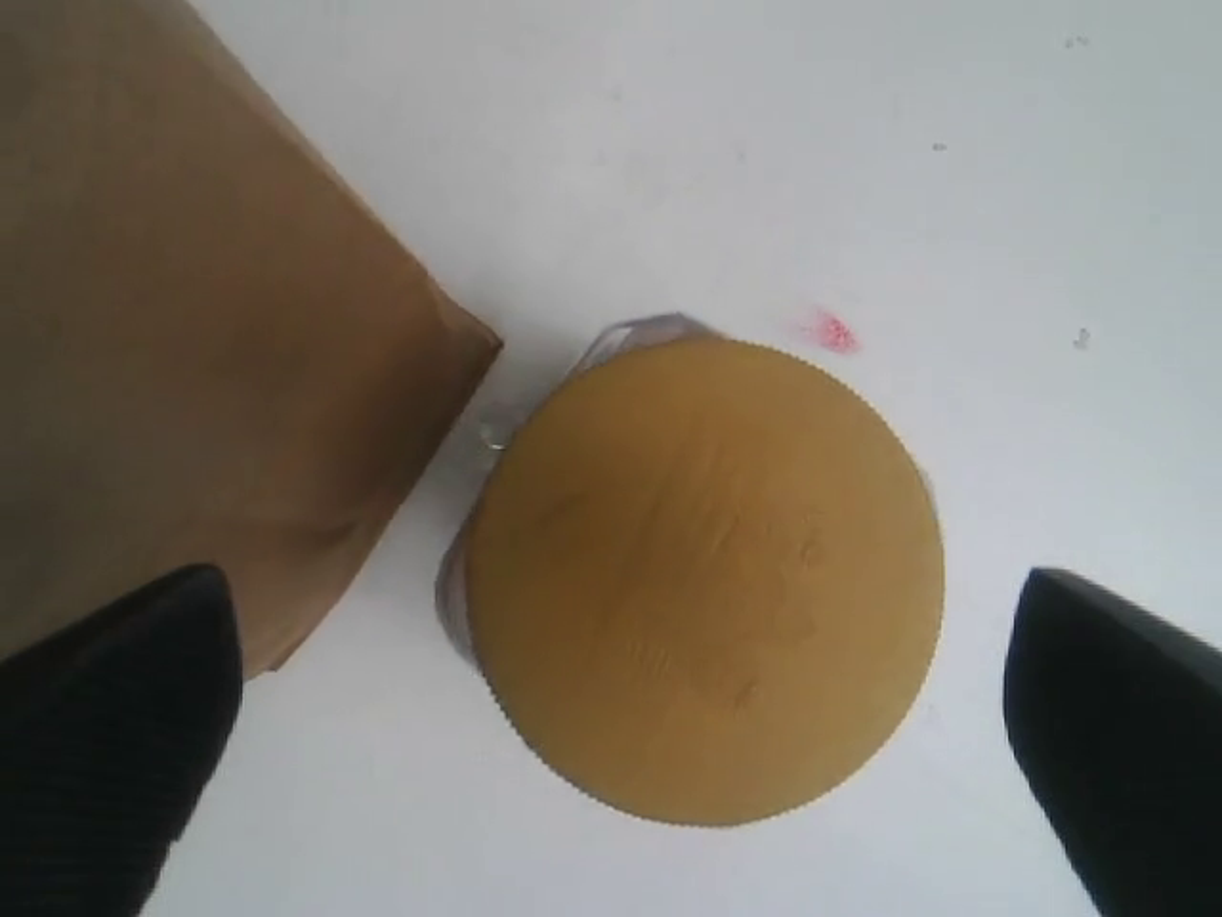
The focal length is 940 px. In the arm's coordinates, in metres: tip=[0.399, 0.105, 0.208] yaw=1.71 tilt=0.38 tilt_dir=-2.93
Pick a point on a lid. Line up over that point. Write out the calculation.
Lid: at (707, 575)
Going straight down, the gripper lands at: (618, 603)
Offset right in the image ≈ 0.017 m
Offset up in the image ≈ 0.006 m
Image right, in the arm's axes = (cos(yaw), sin(yaw)) = (cos(1.71), sin(1.71)) = (-0.139, 0.990)
Image up, in the arm's axes = (-sin(yaw), cos(yaw)) = (-0.990, -0.139)
Move = offset right * image right + offset up * image up = 0.017 * (-0.139, 0.990) + 0.006 * (-0.990, -0.139) = (-0.008, 0.016) m
New position = tip + move = (0.399, 0.105) + (-0.008, 0.016) = (0.391, 0.121) m
Distance to move = sqrt((-0.008)^2 + 0.016^2) = 0.018 m
Lined up before the move (within 0.02 m)? 0.018 < 0.02, so yes
